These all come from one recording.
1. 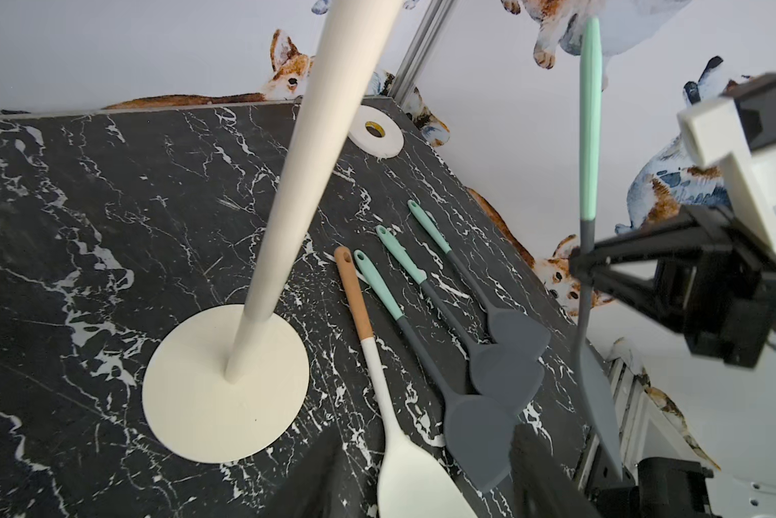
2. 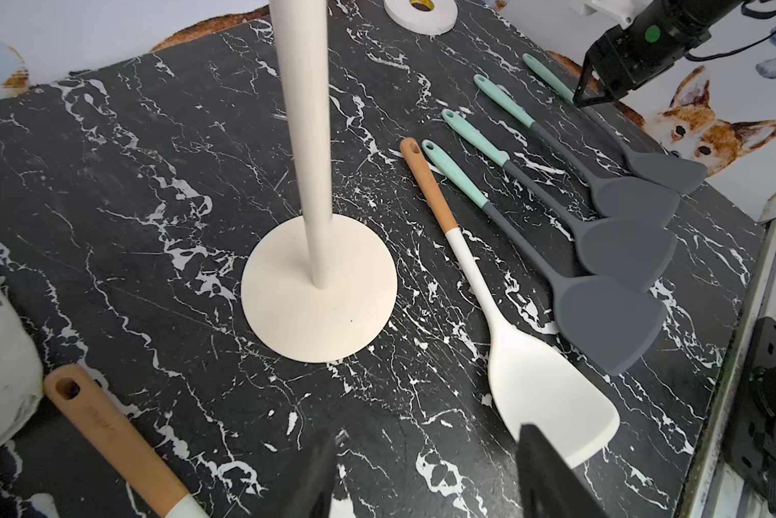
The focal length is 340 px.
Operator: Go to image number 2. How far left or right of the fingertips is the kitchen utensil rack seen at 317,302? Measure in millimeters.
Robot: left by 101 mm
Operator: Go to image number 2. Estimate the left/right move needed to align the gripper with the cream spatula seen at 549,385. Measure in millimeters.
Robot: right by 106 mm
